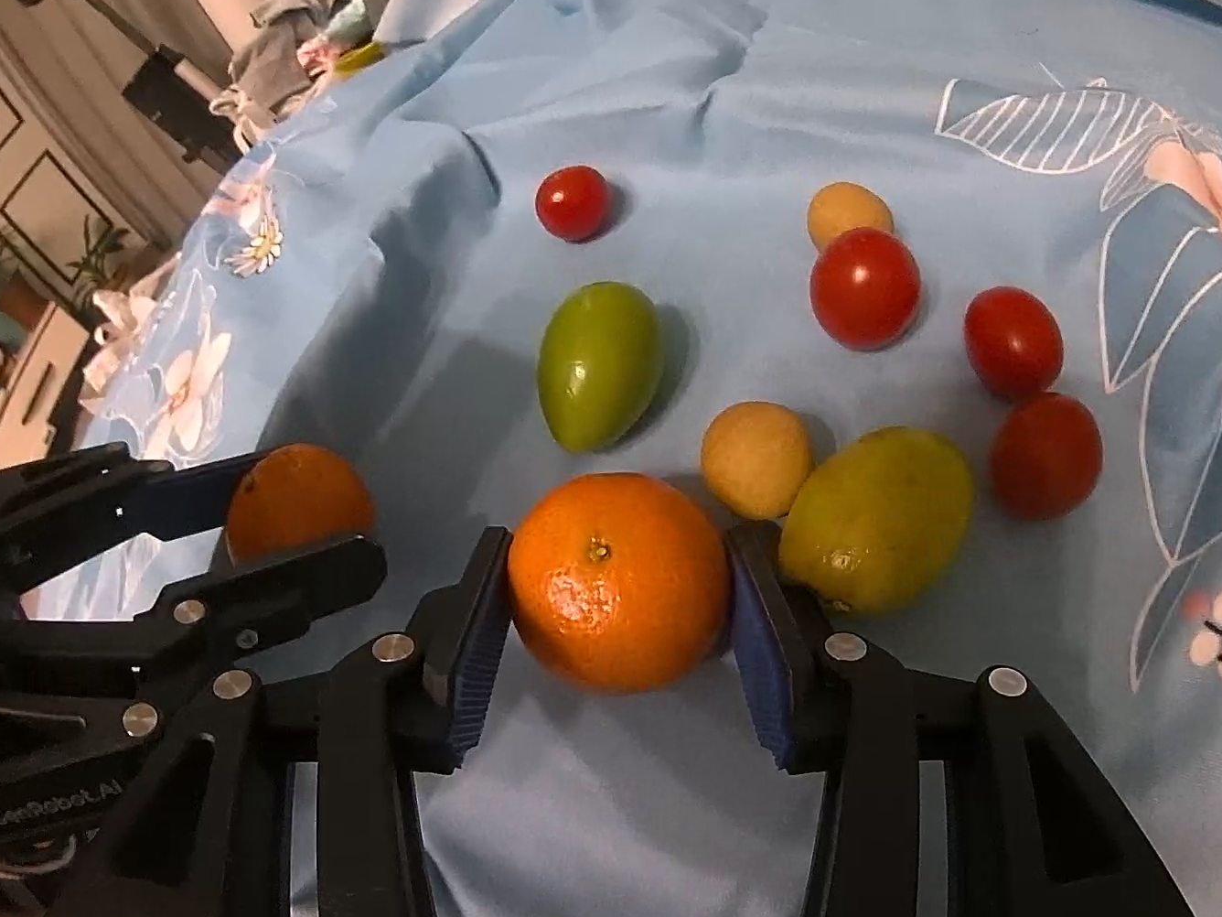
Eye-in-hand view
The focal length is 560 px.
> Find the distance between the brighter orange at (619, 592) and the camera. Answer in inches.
The brighter orange at (619, 592) sits about 3.6 in away.
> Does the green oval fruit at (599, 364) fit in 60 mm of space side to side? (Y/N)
Y
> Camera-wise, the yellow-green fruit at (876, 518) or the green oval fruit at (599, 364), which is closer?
Pretty sure it's the yellow-green fruit.
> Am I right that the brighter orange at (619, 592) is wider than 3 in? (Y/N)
N
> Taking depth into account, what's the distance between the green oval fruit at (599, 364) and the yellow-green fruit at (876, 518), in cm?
Estimated: 7.4 cm.
